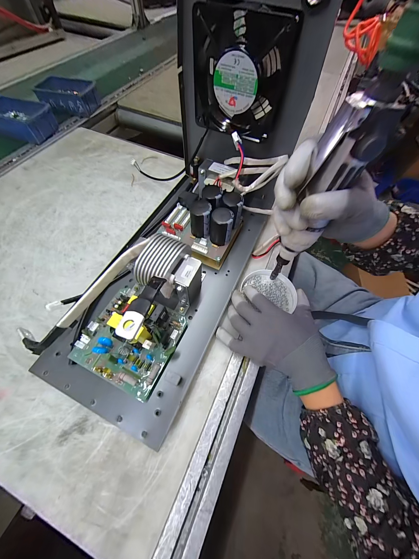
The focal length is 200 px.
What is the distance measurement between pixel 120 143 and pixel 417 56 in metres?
0.578

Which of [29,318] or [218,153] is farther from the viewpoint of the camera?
[218,153]

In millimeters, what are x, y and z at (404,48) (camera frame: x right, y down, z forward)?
(109, -129, 114)

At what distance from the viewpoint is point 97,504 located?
214 mm

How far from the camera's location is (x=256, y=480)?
0.750 metres

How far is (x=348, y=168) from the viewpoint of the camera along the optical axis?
160mm

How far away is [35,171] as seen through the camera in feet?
1.499

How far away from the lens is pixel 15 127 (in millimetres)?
477

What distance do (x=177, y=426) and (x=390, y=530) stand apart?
0.229 meters

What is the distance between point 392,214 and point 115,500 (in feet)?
1.478

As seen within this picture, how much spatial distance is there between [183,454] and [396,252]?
36.2 centimetres

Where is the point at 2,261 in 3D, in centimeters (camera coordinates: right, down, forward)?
(-35.2, -3.1, 34.6)

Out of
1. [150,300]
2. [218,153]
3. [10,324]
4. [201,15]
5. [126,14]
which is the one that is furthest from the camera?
[126,14]

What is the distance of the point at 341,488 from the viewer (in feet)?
0.733

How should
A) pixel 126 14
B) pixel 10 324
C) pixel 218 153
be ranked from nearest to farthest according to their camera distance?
pixel 10 324
pixel 218 153
pixel 126 14

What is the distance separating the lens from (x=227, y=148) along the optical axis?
0.391 m

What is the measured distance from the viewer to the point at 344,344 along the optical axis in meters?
0.330

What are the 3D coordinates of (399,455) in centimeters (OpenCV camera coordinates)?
(22.7, 21.0, 24.4)

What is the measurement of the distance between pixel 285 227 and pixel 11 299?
1.344ft

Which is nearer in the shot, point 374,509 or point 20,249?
point 374,509

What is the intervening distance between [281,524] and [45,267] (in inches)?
42.99

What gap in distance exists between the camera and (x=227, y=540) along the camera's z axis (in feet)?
2.219

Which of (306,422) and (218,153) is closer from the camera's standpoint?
(306,422)
